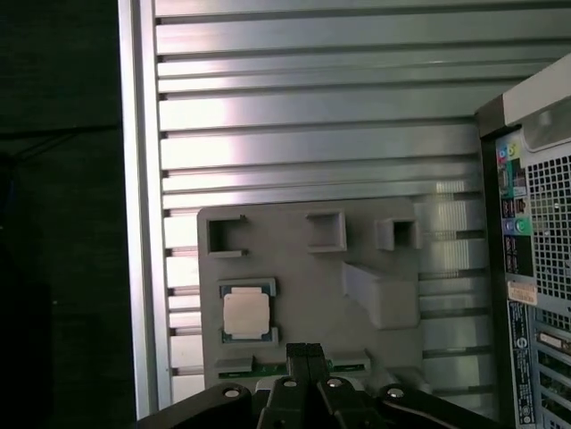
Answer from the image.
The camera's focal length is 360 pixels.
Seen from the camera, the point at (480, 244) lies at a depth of 36 cm.
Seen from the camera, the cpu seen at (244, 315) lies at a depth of 34 cm.
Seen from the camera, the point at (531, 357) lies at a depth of 34 cm.
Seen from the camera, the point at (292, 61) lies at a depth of 37 cm.
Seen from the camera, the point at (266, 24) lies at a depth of 37 cm.
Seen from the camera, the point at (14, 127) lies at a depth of 120 cm.
